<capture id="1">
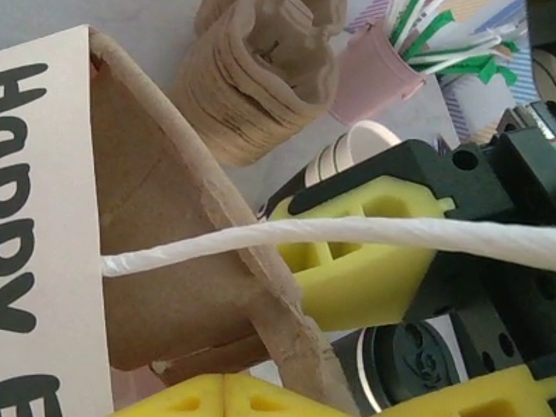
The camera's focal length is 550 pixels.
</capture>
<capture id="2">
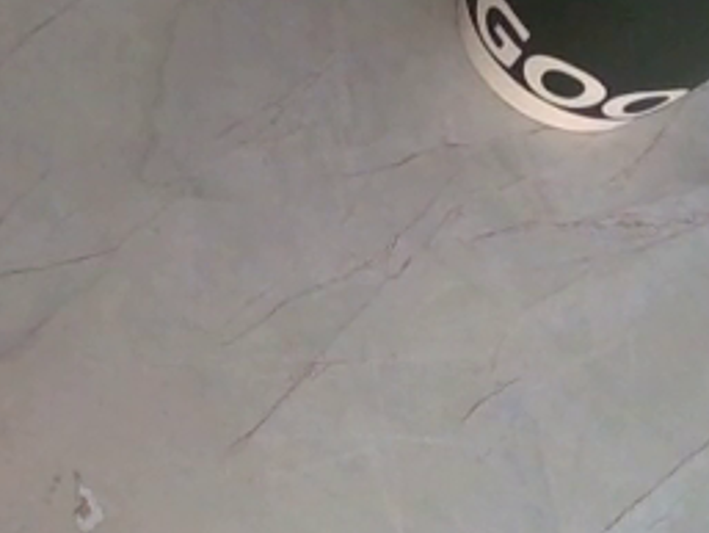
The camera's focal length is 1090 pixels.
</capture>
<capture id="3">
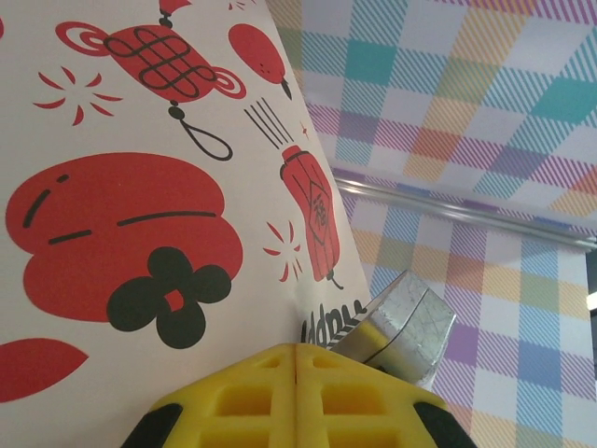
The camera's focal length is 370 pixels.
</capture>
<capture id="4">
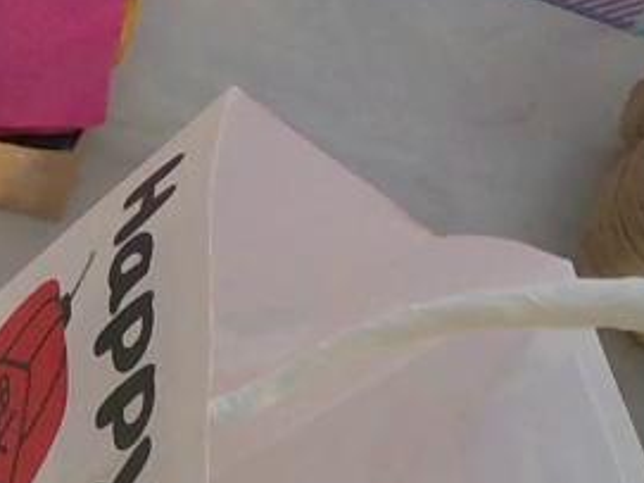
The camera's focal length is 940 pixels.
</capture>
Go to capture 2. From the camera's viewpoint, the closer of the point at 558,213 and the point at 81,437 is the point at 81,437.
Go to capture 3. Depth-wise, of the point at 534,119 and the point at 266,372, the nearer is the point at 266,372.
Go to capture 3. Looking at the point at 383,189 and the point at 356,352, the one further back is the point at 383,189.
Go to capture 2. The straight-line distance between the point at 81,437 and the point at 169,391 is 0.02 m.
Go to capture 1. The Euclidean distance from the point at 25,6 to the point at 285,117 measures 0.26 m.
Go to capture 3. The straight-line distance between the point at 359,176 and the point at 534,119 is 0.43 m.
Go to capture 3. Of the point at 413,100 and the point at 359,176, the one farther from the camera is the point at 359,176.
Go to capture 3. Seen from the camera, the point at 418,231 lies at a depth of 0.97 m.
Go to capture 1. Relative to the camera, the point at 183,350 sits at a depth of 0.12 m.
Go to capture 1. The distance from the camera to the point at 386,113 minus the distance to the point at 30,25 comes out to 0.34 m.
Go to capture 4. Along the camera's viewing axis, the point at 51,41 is 0.46 m out.
